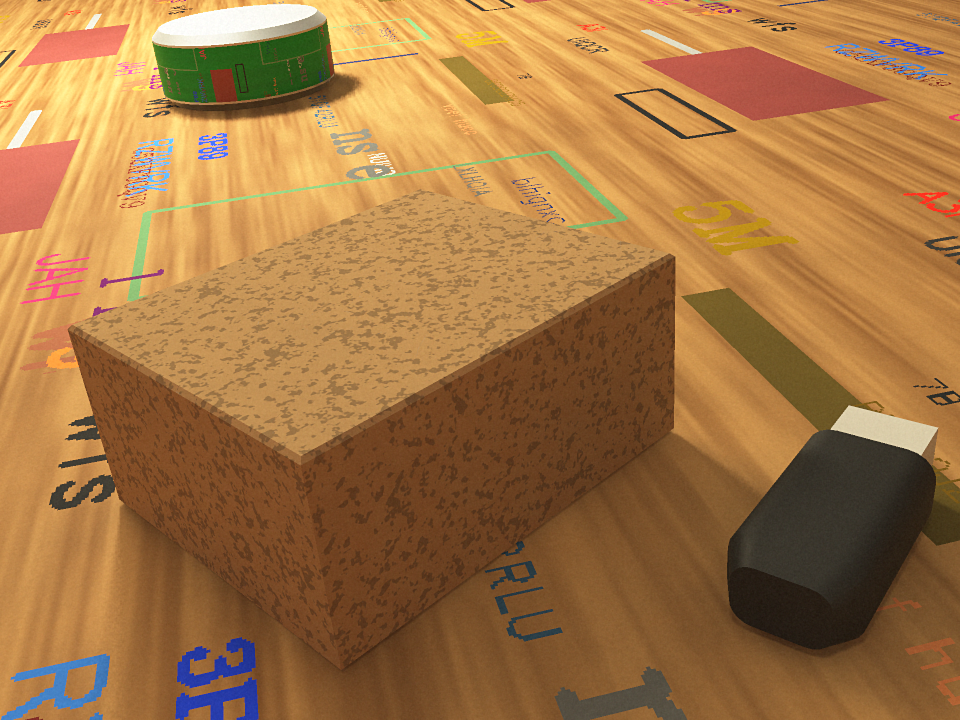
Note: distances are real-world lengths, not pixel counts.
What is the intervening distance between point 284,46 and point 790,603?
397 mm

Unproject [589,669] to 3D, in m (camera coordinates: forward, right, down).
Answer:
(0.153, 0.016, 0.046)

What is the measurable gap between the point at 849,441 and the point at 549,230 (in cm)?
7.1

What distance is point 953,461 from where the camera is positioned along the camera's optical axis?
0.629ft

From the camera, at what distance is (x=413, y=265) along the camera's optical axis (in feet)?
0.64

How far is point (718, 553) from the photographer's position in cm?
17.4

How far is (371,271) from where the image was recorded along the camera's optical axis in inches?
7.64

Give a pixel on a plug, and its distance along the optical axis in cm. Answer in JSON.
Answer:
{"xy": [834, 530], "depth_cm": 15.3}

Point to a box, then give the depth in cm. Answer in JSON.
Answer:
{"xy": [381, 403], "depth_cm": 15.0}

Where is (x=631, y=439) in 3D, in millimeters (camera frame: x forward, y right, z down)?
(198, 29, 15)

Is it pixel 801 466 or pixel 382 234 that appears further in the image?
pixel 382 234

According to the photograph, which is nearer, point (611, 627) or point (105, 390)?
point (611, 627)

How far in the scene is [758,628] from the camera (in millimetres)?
155

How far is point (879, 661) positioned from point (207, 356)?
0.11 m

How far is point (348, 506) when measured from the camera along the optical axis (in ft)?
0.48

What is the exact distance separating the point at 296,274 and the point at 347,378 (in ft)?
0.15

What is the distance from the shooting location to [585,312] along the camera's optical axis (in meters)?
0.17

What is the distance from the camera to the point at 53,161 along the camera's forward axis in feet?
1.41

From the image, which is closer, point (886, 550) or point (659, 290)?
point (886, 550)
